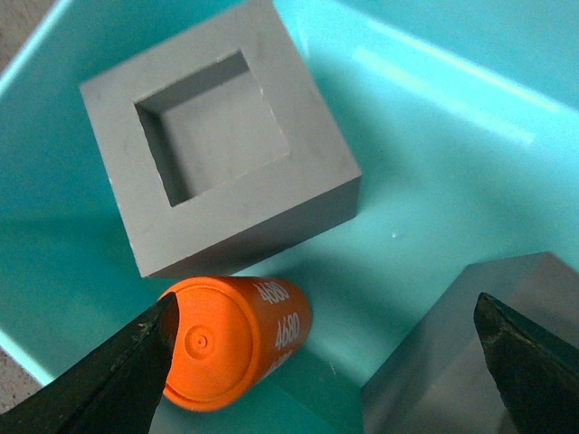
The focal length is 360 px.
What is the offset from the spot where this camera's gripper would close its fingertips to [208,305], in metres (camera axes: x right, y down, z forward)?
(-0.036, 0.007, 0.024)

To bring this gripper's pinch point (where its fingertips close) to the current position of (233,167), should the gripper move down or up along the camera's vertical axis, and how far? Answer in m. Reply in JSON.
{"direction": "up", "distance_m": 0.045}

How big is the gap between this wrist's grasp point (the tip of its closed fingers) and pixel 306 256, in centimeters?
10.7

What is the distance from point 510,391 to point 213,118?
0.141 metres

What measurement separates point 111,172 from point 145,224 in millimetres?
27

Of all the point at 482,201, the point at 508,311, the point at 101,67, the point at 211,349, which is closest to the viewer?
the point at 508,311

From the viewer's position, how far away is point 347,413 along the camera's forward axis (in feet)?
0.612

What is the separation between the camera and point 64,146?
170mm

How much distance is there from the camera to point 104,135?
0.484 feet

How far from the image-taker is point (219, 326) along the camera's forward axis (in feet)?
0.400

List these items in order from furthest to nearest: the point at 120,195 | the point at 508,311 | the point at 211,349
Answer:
the point at 120,195 → the point at 211,349 → the point at 508,311

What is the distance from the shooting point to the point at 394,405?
128 mm

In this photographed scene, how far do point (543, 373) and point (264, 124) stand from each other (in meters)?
0.122

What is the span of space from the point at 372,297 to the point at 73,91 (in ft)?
0.583

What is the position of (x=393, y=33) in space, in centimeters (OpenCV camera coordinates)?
(6.5, -11.8, 22.4)

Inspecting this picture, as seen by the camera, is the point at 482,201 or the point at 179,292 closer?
the point at 179,292

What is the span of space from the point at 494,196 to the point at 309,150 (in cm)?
12.4

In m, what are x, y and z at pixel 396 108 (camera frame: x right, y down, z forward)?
(0.064, -0.068, 0.216)

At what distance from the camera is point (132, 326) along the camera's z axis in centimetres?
8.1

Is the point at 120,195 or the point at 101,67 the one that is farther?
the point at 101,67

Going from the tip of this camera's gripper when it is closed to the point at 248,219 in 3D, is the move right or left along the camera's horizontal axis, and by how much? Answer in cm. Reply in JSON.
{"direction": "left", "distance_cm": 2.3}

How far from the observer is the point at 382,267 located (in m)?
0.199

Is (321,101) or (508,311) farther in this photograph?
(321,101)

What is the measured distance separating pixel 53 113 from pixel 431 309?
20.4cm

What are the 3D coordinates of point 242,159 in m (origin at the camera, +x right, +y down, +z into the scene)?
(-0.020, -0.026, 0.149)

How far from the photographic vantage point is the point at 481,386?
0.361 feet

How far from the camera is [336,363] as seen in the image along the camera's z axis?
0.632 feet
